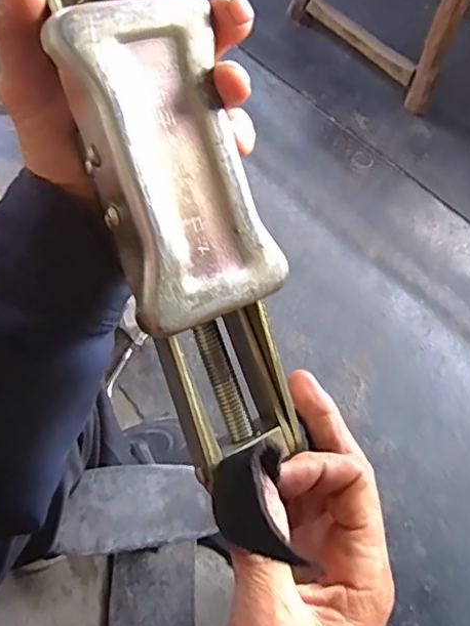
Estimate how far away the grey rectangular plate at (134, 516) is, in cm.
43.1
